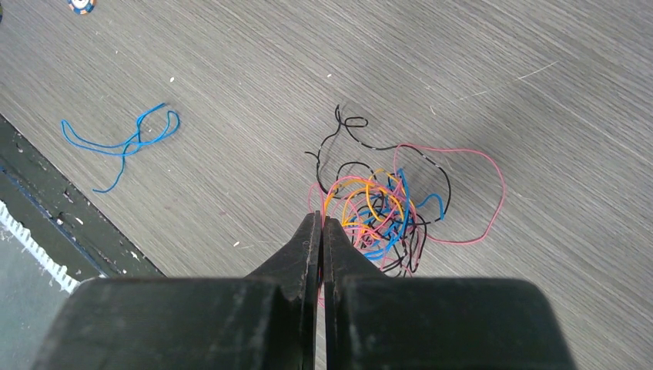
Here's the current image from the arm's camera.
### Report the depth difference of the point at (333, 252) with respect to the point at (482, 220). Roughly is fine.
approx. -180 mm

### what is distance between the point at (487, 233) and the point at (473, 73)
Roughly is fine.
approx. 132 mm

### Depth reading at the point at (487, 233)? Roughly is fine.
approx. 279 mm

